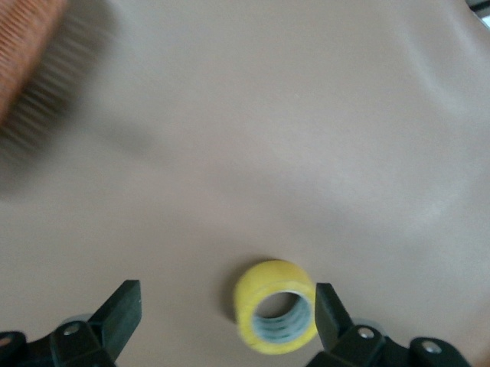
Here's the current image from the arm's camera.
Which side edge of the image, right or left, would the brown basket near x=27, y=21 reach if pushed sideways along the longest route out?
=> right
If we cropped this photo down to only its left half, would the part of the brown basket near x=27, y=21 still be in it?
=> yes
